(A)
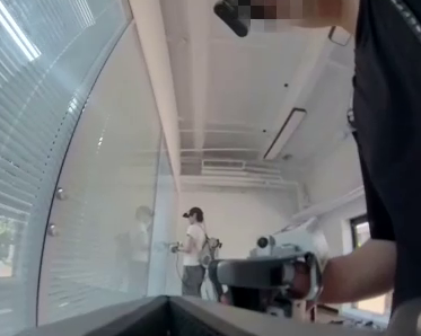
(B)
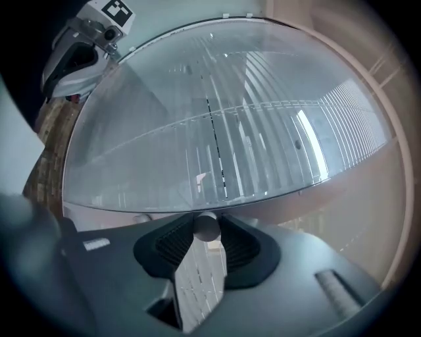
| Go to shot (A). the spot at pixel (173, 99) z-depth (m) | 2.85 |
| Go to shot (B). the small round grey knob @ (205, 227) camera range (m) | 0.10 |
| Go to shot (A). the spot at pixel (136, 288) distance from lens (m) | 0.82 |
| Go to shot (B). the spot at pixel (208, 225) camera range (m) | 0.10 |
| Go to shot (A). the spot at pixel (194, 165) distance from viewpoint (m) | 4.12 |
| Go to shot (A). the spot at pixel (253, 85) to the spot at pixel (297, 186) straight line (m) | 2.40 |
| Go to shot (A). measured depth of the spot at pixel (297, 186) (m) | 3.88 |
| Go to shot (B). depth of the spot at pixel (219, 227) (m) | 0.09 |
